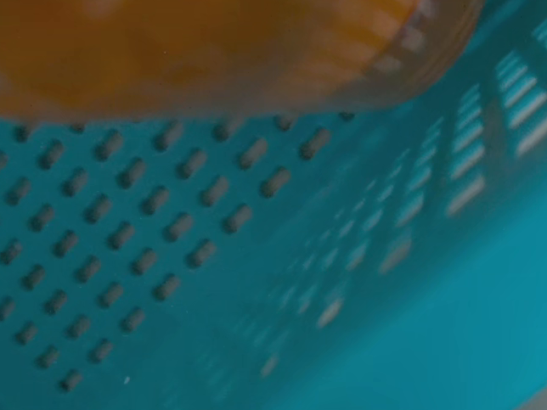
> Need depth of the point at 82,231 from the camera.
Approximately 18.9 centimeters.
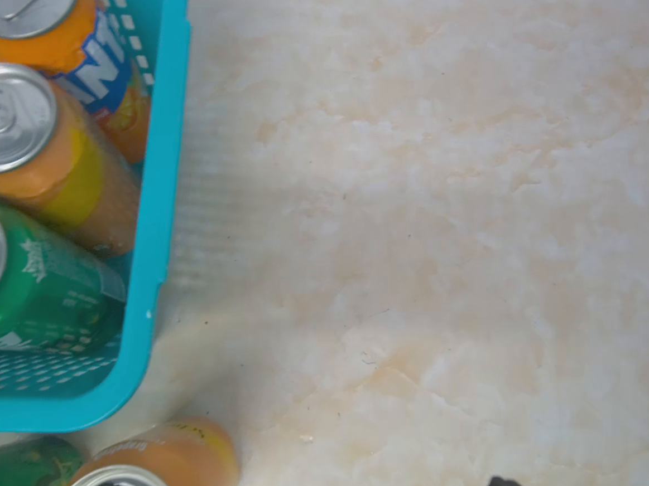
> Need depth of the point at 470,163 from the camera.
Approximately 31.5 centimeters.
